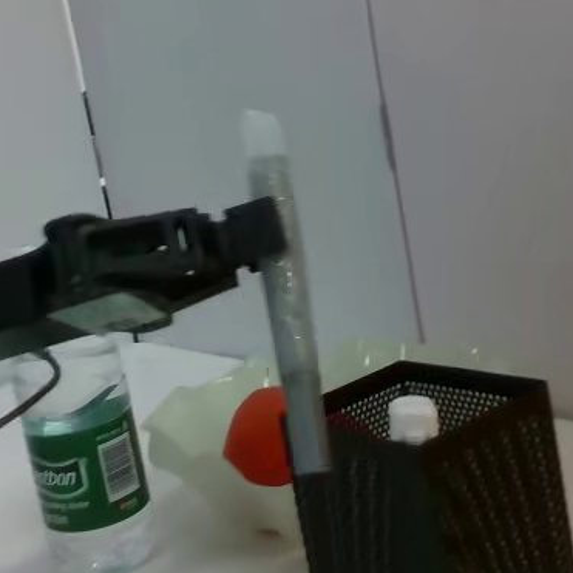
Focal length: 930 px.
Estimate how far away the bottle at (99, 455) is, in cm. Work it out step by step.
Real size ≈ 5.6 cm
Opposite edges: (33, 470), (138, 447)
Size in the image = √((138 - 33)² + (470 - 447)²) = 107 px
Distance from the camera = focal length · real size / size in the image = 930 · 5.6 / 107 = 48.7 cm
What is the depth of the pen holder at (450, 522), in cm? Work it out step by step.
Real size ≈ 9.7 cm
Opposite edges: (295, 488), (562, 488)
Size in the image = 562 - 295 = 267 px
Distance from the camera = focal length · real size / size in the image = 930 · 9.7 / 267 = 33.8 cm
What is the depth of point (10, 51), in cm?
95.7
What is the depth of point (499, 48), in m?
0.57
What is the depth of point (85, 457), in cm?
48.3
